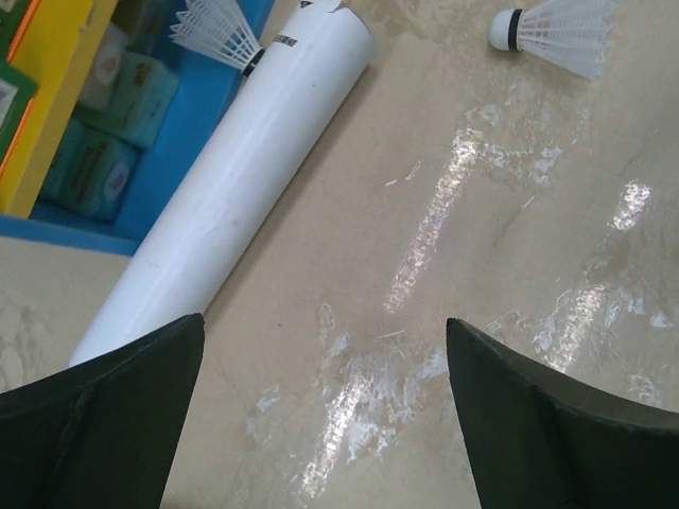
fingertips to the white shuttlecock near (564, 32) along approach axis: 200 mm
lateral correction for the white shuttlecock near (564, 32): right
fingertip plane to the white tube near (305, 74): 195 mm
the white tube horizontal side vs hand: left
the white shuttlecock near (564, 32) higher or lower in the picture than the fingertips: higher
